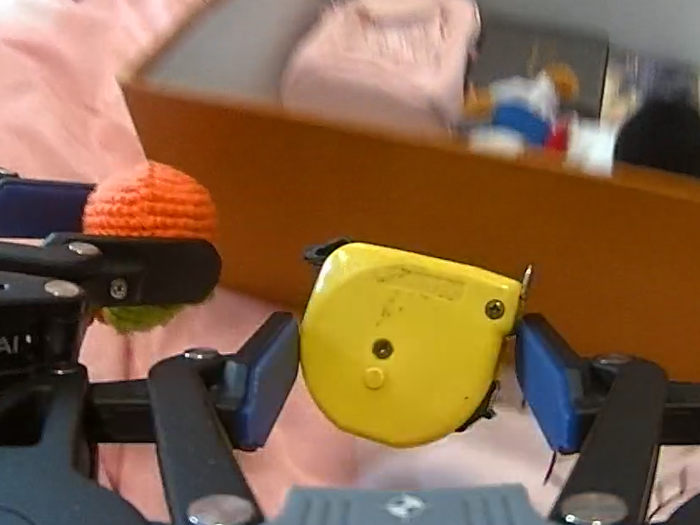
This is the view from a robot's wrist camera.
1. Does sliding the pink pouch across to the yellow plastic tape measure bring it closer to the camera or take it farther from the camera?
closer
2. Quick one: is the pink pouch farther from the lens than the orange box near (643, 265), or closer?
farther
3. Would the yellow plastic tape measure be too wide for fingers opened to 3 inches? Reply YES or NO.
NO
